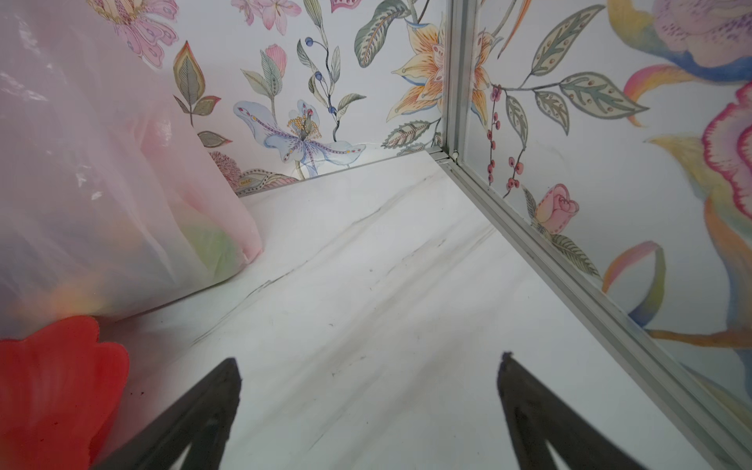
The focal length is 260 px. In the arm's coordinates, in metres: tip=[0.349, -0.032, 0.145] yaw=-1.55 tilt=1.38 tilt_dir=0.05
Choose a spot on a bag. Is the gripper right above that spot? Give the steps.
Bag: at (81, 182)
Spot straight below the gripper: below the picture
Error right in the picture ≈ -0.224 m
Error up in the picture ≈ 0.143 m
Picture right, in the arm's axes = (cos(yaw), sin(yaw)) = (cos(-1.55), sin(-1.55)) = (0.021, -1.000)
Picture up, in the arm's axes = (-sin(yaw), cos(yaw)) = (1.000, 0.021)
Move = error right · picture right + error up · picture up = -0.224 · (0.021, -1.000) + 0.143 · (1.000, 0.021) = (0.138, 0.227) m
Goal = tip + move = (0.349, -0.032) + (0.138, 0.227) = (0.487, 0.195) m
Length of the move = √(0.138² + 0.227²) = 0.266 m
Lined up (within 0.02 m)? 0.266 ≥ 0.02, so no
